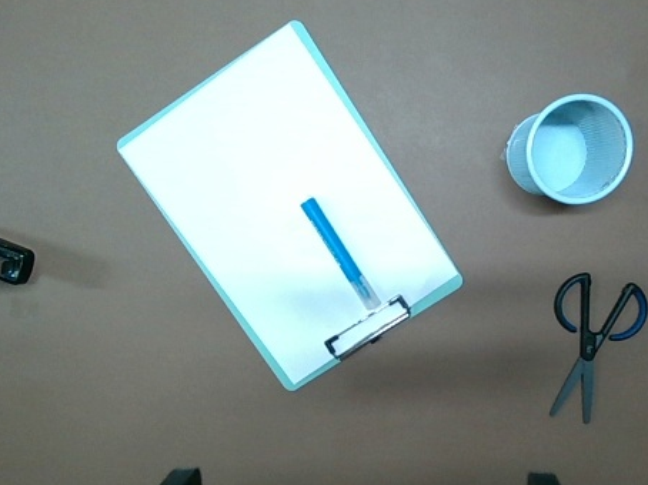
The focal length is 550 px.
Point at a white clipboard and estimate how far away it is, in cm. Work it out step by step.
Pixel: (289, 198)
Opposite edges: (206, 81), (370, 339)
Apparent size = sqrt((370 - 206)^2 + (339 - 81)^2) = 306 px
Physical size: about 30.6 cm
Distance from the camera = focal length * physical size / apparent size = 550 * 30.6 / 306 = 55.0 cm
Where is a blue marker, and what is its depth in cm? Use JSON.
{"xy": [336, 250], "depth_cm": 55.3}
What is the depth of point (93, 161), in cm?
55.3
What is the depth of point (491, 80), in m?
0.544
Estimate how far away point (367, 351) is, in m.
0.585
